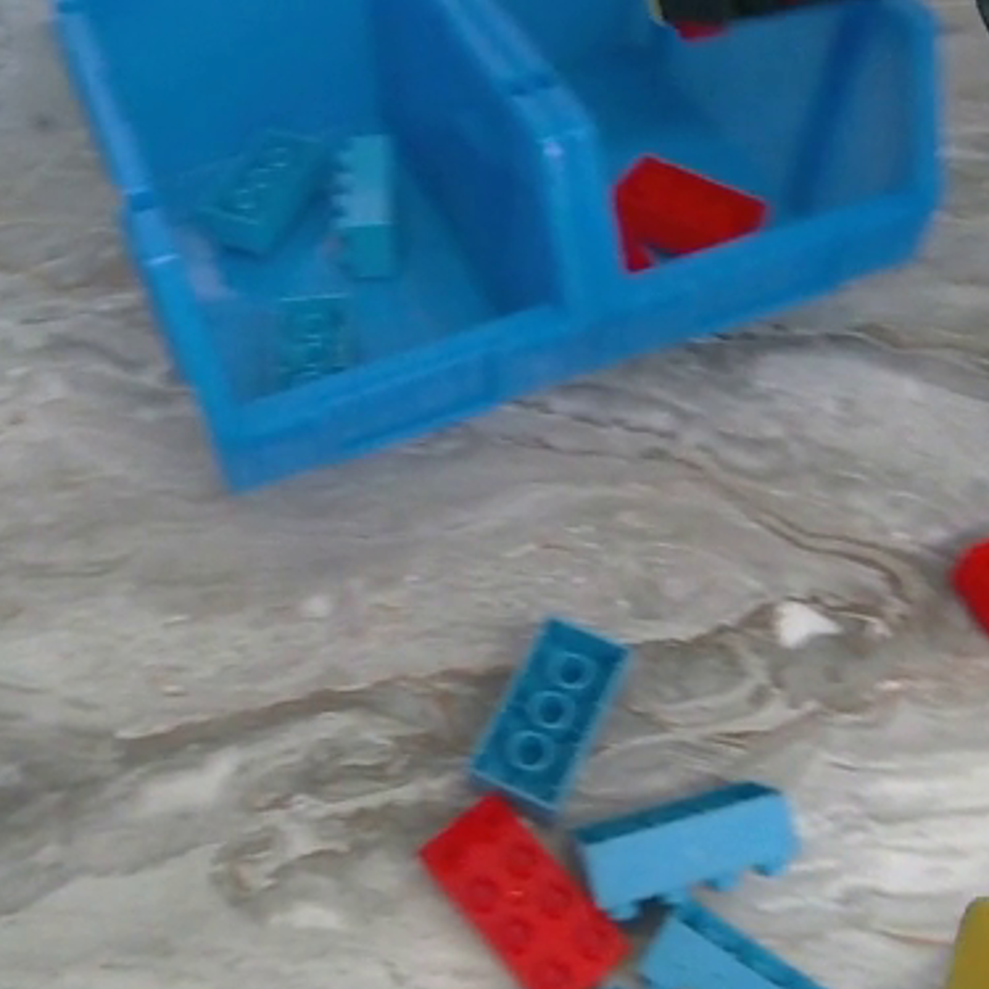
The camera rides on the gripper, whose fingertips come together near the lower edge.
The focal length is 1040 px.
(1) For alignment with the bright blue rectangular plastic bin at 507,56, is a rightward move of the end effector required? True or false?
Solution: True
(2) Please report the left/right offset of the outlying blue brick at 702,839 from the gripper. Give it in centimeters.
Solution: Right 8.1 cm
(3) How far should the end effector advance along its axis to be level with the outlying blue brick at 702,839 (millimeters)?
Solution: About 174 mm
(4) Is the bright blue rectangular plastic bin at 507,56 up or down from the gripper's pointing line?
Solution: Up
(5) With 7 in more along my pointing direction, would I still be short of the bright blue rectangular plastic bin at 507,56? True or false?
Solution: True
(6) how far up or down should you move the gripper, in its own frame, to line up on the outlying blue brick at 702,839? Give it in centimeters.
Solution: Down 13.4 cm
